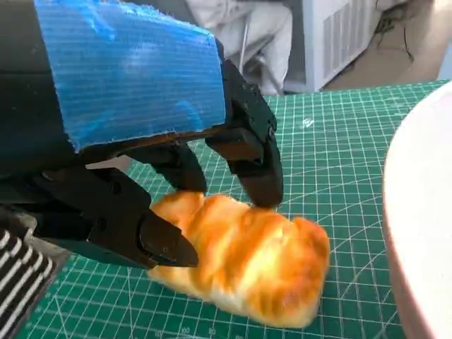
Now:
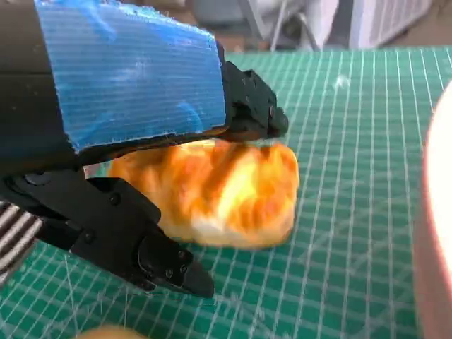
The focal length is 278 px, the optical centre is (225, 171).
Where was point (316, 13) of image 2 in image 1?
[273, 56]
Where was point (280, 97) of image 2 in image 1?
hidden
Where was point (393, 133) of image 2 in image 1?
[358, 167]
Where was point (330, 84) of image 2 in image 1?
[297, 124]
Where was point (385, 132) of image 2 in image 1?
[351, 167]
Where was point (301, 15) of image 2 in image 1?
[260, 58]
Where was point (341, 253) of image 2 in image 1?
[331, 287]
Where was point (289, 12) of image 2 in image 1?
[249, 55]
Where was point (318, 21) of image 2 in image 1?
[275, 63]
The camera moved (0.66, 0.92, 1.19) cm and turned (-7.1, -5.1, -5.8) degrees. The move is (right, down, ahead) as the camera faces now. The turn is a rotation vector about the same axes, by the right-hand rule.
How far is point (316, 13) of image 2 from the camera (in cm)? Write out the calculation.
In image 1: (273, 56)
Lens distortion: small
Corrected for the turn = (273, 56) rotated by (7.1, 5.1, 5.8) degrees = (317, 17)
Shift in y = 17 - 13 = 4 px, too small to triangulate
Estimated depth: about 115.6 cm
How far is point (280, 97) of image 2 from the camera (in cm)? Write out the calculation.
In image 1: hidden, so can't triangulate
Estimated depth: about 25.1 cm
